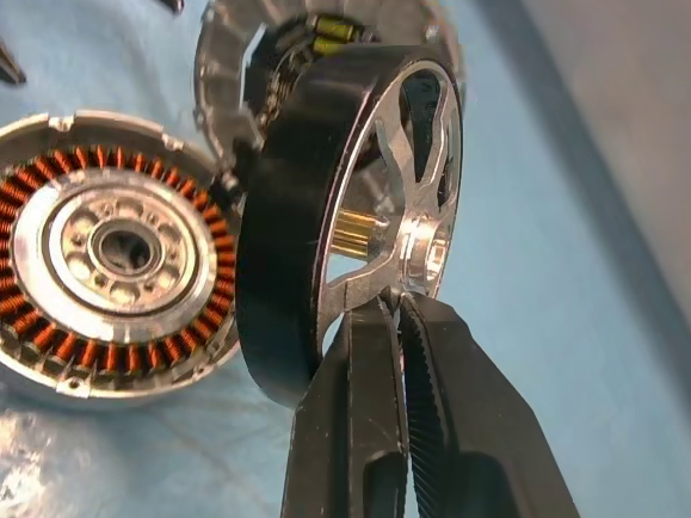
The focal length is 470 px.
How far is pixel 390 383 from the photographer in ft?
0.233

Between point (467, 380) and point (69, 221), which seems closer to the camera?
point (467, 380)

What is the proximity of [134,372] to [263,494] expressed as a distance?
0.274 ft

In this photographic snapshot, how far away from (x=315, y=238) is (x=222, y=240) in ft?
0.341

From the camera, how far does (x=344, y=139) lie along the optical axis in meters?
0.080

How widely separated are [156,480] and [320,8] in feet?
0.562

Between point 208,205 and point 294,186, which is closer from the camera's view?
point 294,186

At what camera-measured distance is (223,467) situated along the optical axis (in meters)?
0.184

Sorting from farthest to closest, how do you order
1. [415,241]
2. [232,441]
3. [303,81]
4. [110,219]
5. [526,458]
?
[232,441], [110,219], [415,241], [303,81], [526,458]

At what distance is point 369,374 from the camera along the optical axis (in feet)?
0.235

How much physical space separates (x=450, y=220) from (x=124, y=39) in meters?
0.201

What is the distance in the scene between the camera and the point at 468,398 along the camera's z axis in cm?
6.7

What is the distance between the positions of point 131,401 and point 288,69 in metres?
0.115

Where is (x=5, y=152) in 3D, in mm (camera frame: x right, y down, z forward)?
(-102, -32, 139)

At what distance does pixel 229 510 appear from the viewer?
17.9 cm

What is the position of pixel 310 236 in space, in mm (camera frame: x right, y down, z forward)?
(-6, -4, 78)

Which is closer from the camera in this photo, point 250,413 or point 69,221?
point 69,221

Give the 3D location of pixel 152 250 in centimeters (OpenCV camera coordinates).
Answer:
(-6.5, -0.3, 15.8)

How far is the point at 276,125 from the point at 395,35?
8.8cm

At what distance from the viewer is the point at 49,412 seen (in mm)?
159

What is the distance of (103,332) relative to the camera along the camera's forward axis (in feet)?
0.455

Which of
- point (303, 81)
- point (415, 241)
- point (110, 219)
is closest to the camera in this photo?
point (303, 81)

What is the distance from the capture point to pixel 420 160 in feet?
0.402
